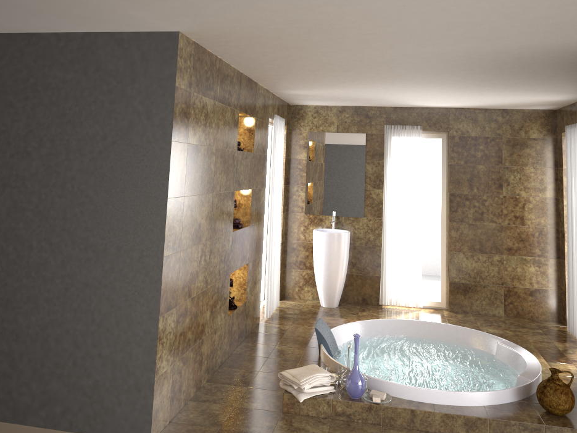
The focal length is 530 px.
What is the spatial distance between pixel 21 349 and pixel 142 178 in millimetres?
1328

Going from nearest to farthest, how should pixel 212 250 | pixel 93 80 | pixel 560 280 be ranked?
pixel 93 80
pixel 212 250
pixel 560 280

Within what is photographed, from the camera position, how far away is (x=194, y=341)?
4.11m

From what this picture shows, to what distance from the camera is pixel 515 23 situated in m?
2.81

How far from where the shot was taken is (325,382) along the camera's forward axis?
158 inches

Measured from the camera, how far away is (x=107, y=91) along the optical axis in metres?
3.43

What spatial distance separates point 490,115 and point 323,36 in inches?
158

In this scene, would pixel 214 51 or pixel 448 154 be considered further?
pixel 448 154

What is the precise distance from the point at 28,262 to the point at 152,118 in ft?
4.05

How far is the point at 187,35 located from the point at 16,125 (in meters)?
1.31

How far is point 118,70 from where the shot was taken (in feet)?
11.2

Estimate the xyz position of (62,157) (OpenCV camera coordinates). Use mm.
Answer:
(-1485, -382, 3520)

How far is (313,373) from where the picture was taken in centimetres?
400

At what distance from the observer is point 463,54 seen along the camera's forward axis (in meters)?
3.64

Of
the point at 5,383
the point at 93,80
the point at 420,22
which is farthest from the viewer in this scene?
the point at 5,383

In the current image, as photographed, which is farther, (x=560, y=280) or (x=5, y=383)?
(x=560, y=280)

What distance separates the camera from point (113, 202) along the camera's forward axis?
3470 millimetres

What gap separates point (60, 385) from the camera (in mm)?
3617

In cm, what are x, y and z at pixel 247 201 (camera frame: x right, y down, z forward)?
(-40, -15, 540)

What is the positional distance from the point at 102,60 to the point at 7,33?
76cm

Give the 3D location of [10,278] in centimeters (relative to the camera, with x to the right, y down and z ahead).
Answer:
(-180, 39, 364)

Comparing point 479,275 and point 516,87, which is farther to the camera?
point 479,275

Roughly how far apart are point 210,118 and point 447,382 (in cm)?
270
